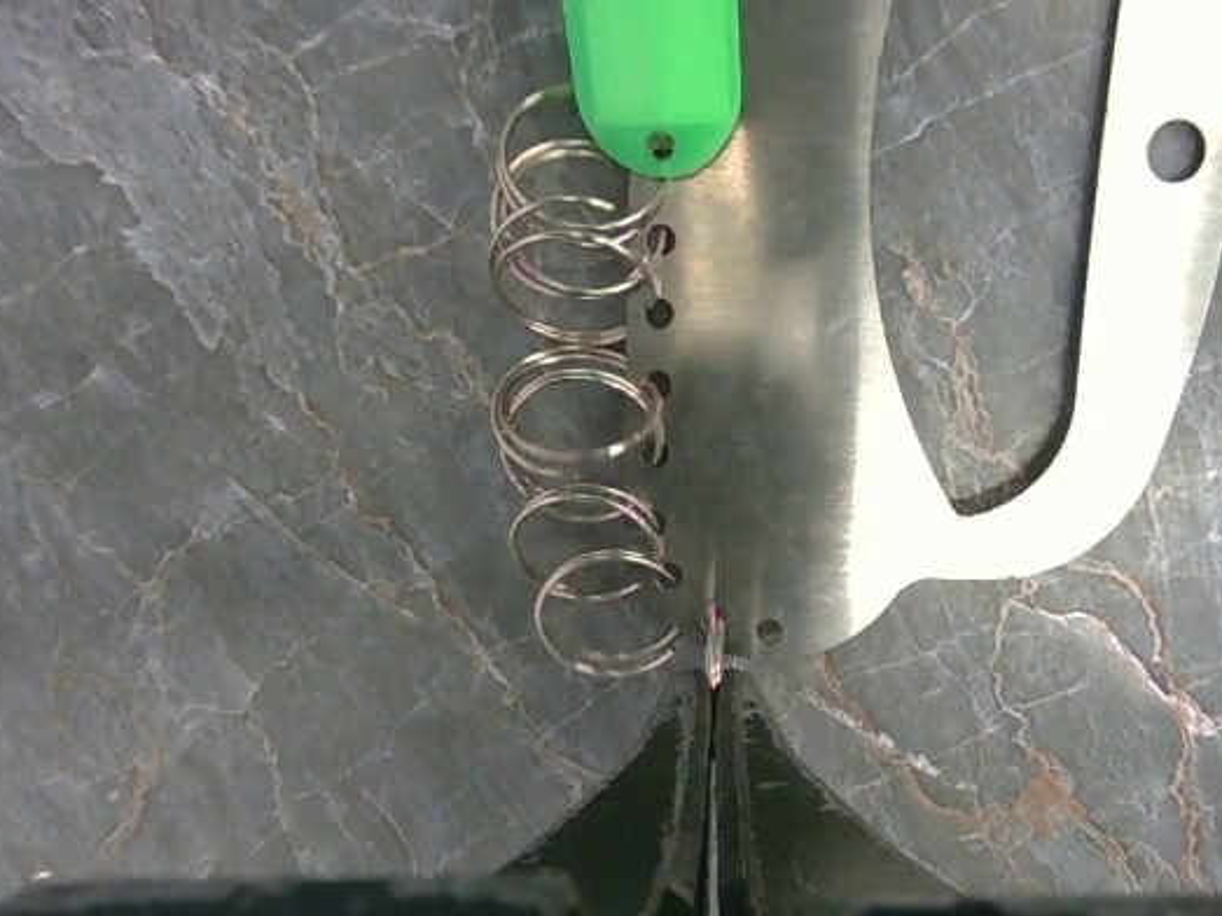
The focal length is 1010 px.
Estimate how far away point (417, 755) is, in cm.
17.0
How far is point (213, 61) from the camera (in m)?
0.140
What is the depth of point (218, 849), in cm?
17.7
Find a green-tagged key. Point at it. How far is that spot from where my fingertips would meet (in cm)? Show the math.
Where the fingertips would meet: pixel (715, 690), depth: about 14.9 cm
Green-tagged key: pixel (653, 47), depth: about 12.4 cm
Ahead = object depth - fingertip depth = 12.4 - 14.9 = -2.5 cm
Right of the fingertips: about -0.7 cm
Down from the fingertips: about -8.2 cm
Straight-line distance = sqrt(ahead^2 + right^2 + down^2) = sqrt((-2.5)^2 + (-0.7)^2 + (-8.2)^2) = 8.6 cm
